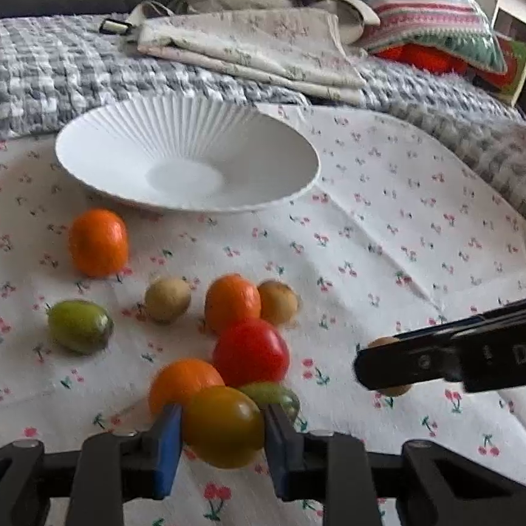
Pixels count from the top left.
Q1. For someone standing behind the camera and looking the same way, is the white ribbed plate at (x=167, y=151) to their left or right?
a. right
b. left
A1. b.

Q2. Does nudging the green fruit at (x=79, y=327) on its left side, as the camera sees it, move it closer or farther, relative to the red tomato at (x=251, y=351)?
a. farther
b. closer
A2. b.

Q3. To tow the green fruit at (x=79, y=327) closer to the centre of the photo, which side of it should the rope be tied to, right or left?
a. right
b. left
A3. a.

Q4. With the least rotation, the arm should get the white ribbed plate at (x=167, y=151) off the edge of the image. Should the camera yaw left or right?
a. right
b. left
A4. a.

